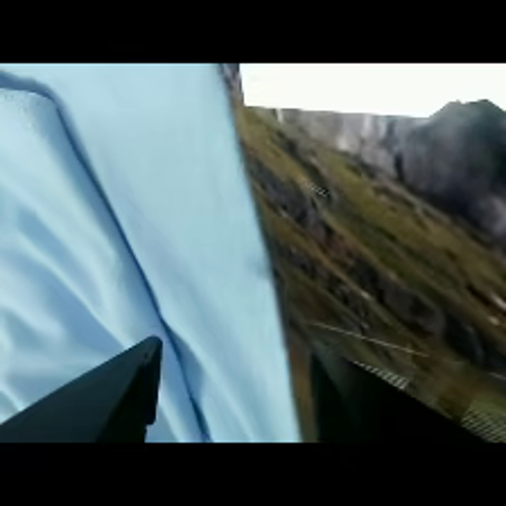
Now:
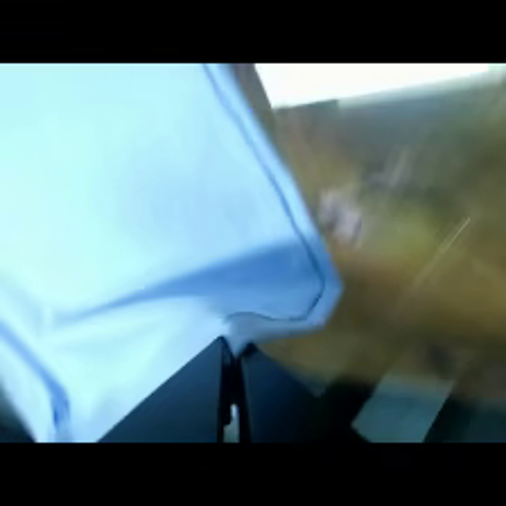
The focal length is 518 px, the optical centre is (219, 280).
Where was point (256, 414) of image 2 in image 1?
on the gripper
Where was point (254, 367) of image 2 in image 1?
on the gripper
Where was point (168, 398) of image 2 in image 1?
on the gripper
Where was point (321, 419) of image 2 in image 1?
on the gripper
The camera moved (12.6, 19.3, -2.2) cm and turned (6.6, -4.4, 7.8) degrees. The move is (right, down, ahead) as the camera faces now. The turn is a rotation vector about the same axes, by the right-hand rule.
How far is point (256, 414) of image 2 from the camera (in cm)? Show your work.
In image 1: it moves with the camera, so can't triangulate
Depth ≈ 12.0 cm
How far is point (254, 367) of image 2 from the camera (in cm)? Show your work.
In image 1: it moves with the camera, so can't triangulate
Depth ≈ 13.8 cm
